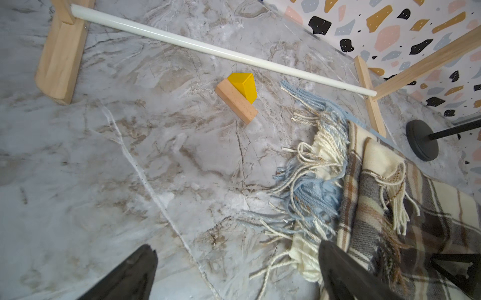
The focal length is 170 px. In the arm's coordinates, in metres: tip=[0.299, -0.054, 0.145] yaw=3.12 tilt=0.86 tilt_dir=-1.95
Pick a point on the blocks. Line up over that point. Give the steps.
Blocks: at (238, 94)
Where the gripper would land: (198, 231)
Error right in the picture ≈ 0.045 m
Error up in the picture ≈ 0.188 m
Picture right, in the arm's axes = (cos(yaw), sin(yaw)) = (cos(3.12), sin(3.12)) = (-1.000, 0.022)
Picture up, in the arm's axes = (-sin(yaw), cos(yaw)) = (-0.022, -1.000)
Move = error right × picture right + error up × picture up = 0.045 × (-1.000, 0.022) + 0.188 × (-0.022, -1.000) = (-0.049, -0.187) m
Target = tip + move = (0.299, -0.054) + (-0.049, -0.187) = (0.250, -0.241) m
Distance to move = √((-0.049)² + (-0.187)²) = 0.193 m
Already lined up (within 0.02 m)? 0.193 ≥ 0.02, so no
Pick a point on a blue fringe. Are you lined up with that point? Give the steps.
Blue fringe: at (312, 191)
Where the gripper would land: (198, 231)
Error right in the picture ≈ 0.164 m
Error up in the picture ≈ 0.051 m
Picture right, in the arm's axes = (cos(yaw), sin(yaw)) = (cos(3.12), sin(3.12)) = (-1.000, 0.022)
Picture up, in the arm's axes = (-sin(yaw), cos(yaw)) = (-0.022, -1.000)
Move = error right × picture right + error up × picture up = 0.164 × (-1.000, 0.022) + 0.051 × (-0.022, -1.000) = (-0.165, -0.047) m
Target = tip + move = (0.299, -0.054) + (-0.165, -0.047) = (0.134, -0.101) m
Distance to move = √((-0.165)² + (-0.047)²) = 0.172 m
Lined up (within 0.02 m)? 0.172 ≥ 0.02, so no
